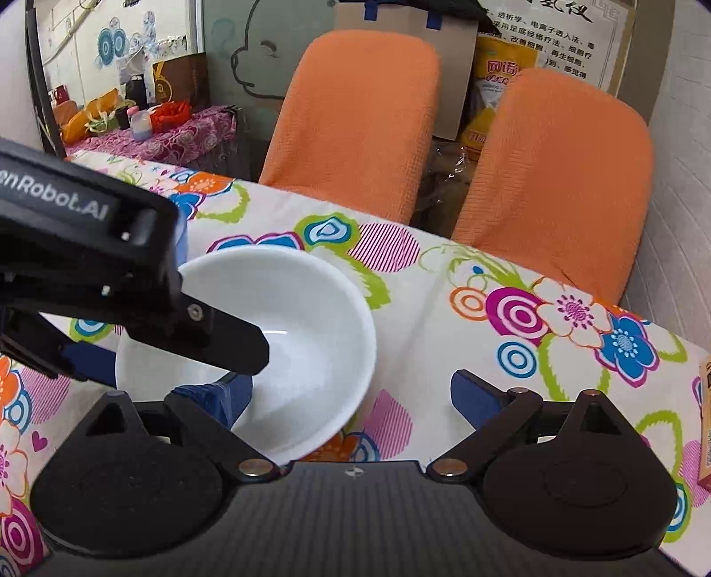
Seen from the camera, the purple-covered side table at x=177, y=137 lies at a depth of 105 centimetres.
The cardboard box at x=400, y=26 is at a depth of 69 centimetres.
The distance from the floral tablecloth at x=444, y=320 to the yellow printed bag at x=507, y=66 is 92 centimetres.
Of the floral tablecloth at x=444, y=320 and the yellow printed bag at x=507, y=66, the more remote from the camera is the yellow printed bag.
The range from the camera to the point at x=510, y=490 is 5 centimetres.
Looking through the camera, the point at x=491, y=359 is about 19 centimetres away.
